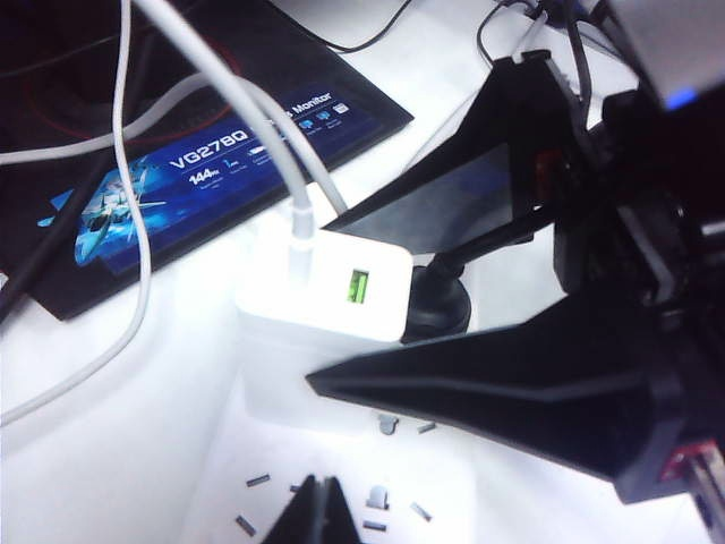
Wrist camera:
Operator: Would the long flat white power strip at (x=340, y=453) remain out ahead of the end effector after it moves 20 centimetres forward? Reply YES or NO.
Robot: NO
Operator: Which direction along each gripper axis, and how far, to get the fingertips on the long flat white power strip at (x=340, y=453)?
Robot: left 0.4 centimetres, then down 7.8 centimetres, then forward 7.5 centimetres
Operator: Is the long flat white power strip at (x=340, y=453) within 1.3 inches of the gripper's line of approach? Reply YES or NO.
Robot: NO
